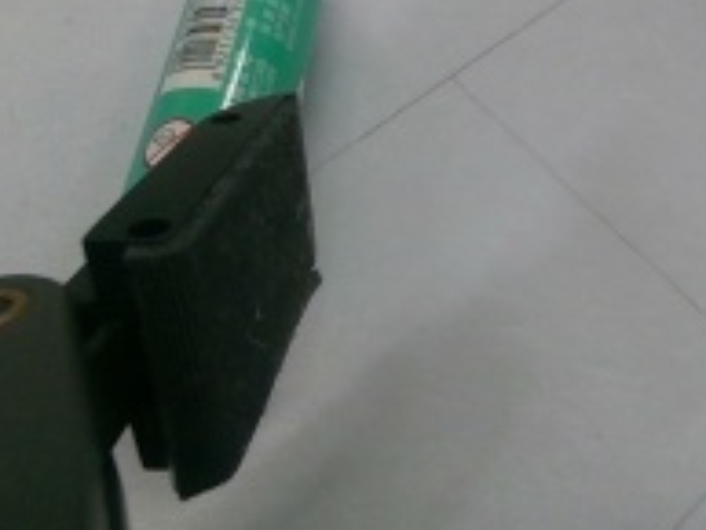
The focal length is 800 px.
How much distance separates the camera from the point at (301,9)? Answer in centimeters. 15.3 centimeters
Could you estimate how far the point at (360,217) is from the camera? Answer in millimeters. 154 millimeters
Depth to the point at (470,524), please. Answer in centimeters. 12.8 centimeters
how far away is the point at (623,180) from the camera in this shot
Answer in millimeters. 151 millimeters
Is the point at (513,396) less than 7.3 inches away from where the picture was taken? yes
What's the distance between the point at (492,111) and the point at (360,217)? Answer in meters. 0.036 meters
